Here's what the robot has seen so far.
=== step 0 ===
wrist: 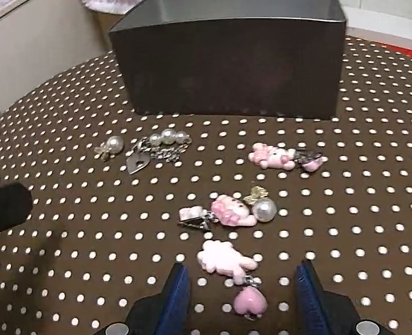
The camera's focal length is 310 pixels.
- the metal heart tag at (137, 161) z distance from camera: 18.6 centimeters
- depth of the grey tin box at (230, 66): 17.6 centimeters
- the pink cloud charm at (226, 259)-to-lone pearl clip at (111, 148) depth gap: 6.6 centimeters
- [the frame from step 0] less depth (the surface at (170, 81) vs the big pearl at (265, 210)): the big pearl at (265, 210)
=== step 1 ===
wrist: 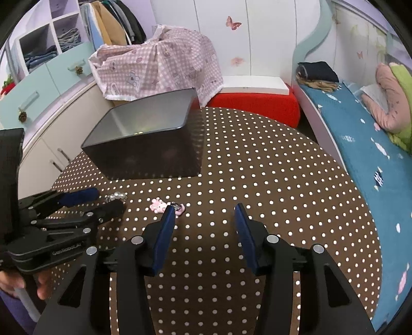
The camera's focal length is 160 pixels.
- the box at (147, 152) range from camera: 15.5 centimeters
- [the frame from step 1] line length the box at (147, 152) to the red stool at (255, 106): 110.8 centimeters
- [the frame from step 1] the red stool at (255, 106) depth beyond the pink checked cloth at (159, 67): 49.7 centimeters
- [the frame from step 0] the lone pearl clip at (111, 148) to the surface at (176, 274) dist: 11.1 centimeters
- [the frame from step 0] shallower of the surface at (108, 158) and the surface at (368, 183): the surface at (368, 183)
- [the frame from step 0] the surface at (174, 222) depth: 15.2 centimeters
